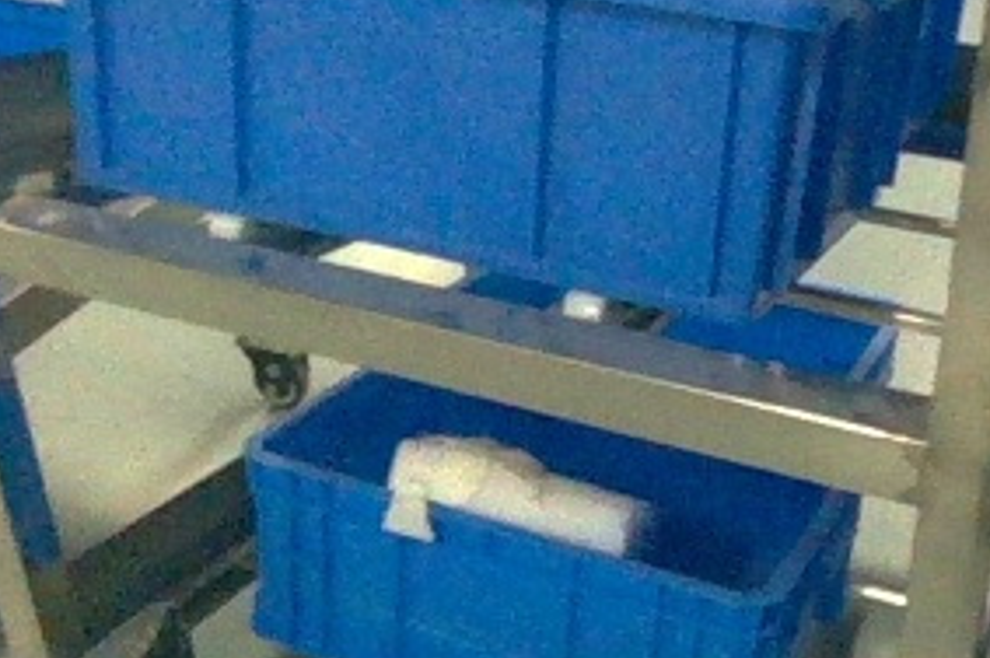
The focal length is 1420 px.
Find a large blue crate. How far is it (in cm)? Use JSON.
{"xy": [540, 92], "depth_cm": 72.7}
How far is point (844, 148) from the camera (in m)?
0.821
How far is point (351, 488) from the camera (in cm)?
101.2
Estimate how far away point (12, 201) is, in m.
0.851
